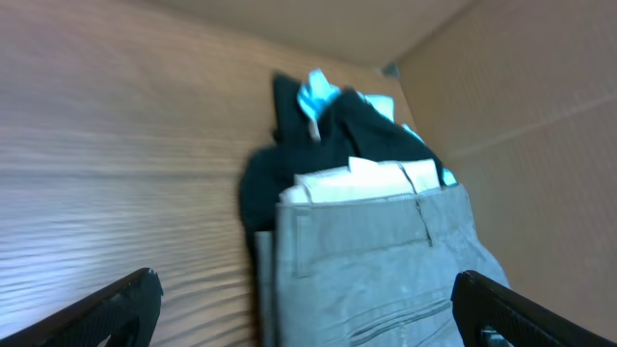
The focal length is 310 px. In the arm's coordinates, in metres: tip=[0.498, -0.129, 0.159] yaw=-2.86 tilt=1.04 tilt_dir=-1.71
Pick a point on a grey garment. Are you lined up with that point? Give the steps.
Grey garment: at (369, 259)
Spot straight below the gripper: (169, 310)
Error right in the picture: about 0.131 m
Error up in the picture: about 0.040 m
Picture right, in the arm's axes = (cos(yaw), sin(yaw)) = (cos(-2.86), sin(-2.86)) = (-0.961, -0.278)
Picture up, in the arm's axes = (-sin(yaw), cos(yaw)) = (0.278, -0.961)
Move = error right * picture right + error up * picture up = 0.131 * (-0.961, -0.278) + 0.040 * (0.278, -0.961) = (-0.115, -0.075) m
Goal = tip + move = (0.498, -0.129) + (-0.115, -0.075) = (0.383, -0.204) m
Distance to move = sqrt((-0.115)^2 + (-0.075)^2) = 0.137 m
Lined up (within 0.02 m)? 0.137 >= 0.02, so no
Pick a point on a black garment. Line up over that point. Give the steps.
Black garment: at (359, 134)
Spot straight below the gripper: (169, 310)
Error right in the picture: about 0.153 m
Error up in the picture: about 0.181 m
Picture right, in the arm's axes = (cos(yaw), sin(yaw)) = (cos(-2.86), sin(-2.86)) = (-0.961, -0.278)
Picture up, in the arm's axes = (-sin(yaw), cos(yaw)) = (0.278, -0.961)
Move = error right * picture right + error up * picture up = 0.153 * (-0.961, -0.278) + 0.181 * (0.278, -0.961) = (-0.097, -0.216) m
Goal = tip + move = (0.498, -0.129) + (-0.097, -0.216) = (0.401, -0.345) m
Distance to move = sqrt((-0.097)^2 + (-0.216)^2) = 0.237 m
Lined up already (within 0.02 m)? 0.237 >= 0.02, so no
